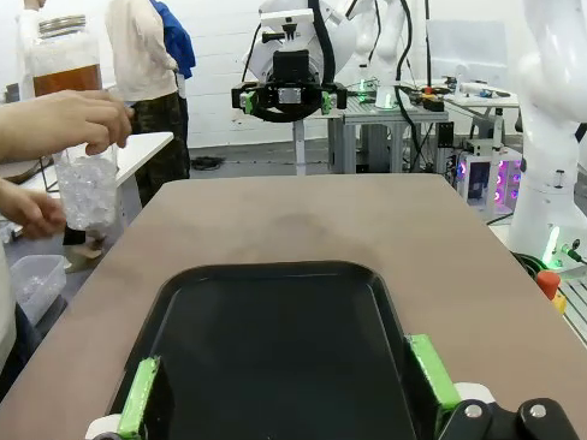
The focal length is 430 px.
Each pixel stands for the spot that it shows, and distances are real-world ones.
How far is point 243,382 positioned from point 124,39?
210.6 centimetres

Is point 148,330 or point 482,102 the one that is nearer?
point 148,330

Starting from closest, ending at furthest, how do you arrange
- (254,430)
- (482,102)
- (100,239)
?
(254,430) → (482,102) → (100,239)

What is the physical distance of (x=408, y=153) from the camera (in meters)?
2.72

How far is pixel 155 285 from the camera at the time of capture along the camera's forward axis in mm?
539

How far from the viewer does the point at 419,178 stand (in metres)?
0.89

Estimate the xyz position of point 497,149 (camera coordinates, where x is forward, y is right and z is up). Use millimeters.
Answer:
(2599, 1330, 465)

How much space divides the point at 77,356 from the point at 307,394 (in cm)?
24.6

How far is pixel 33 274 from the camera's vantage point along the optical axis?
52.47 inches

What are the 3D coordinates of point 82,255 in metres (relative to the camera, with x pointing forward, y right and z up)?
(2.476, -1.312, -0.215)

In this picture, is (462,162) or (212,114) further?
(212,114)

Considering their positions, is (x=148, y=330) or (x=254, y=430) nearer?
(x=254, y=430)

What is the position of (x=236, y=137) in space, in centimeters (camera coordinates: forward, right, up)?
(433.3, -57.9, 84.0)

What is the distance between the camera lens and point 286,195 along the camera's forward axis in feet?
2.69

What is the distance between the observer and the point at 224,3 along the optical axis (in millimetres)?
3720

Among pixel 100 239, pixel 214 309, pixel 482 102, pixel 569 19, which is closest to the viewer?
pixel 214 309

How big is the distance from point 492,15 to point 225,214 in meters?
4.24

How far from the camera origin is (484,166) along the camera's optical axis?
8.705 feet

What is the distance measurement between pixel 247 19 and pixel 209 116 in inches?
40.15

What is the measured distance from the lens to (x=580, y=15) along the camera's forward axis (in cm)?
56.1

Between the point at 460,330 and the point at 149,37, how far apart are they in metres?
2.07

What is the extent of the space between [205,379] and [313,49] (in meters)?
0.53

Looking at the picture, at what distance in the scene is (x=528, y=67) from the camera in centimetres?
67.8
